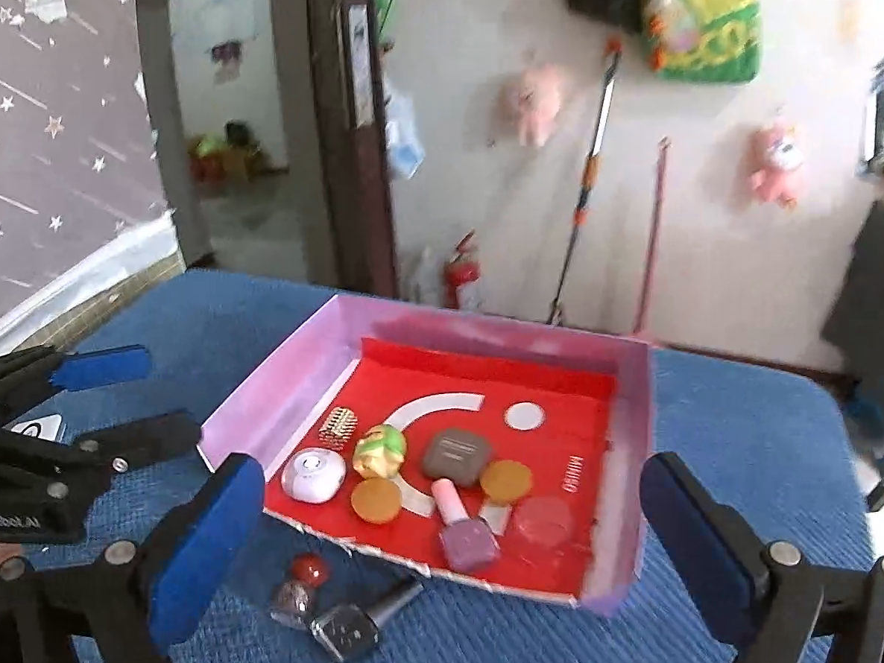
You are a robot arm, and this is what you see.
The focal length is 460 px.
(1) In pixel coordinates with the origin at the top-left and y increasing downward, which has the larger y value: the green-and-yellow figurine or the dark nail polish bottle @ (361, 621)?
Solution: The dark nail polish bottle.
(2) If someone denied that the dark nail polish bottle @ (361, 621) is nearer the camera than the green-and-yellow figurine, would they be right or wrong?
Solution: Wrong.
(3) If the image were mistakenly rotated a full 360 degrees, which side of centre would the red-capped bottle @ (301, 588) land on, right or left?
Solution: Left.
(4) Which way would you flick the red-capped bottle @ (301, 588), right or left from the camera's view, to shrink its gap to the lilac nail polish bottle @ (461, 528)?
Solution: Right.
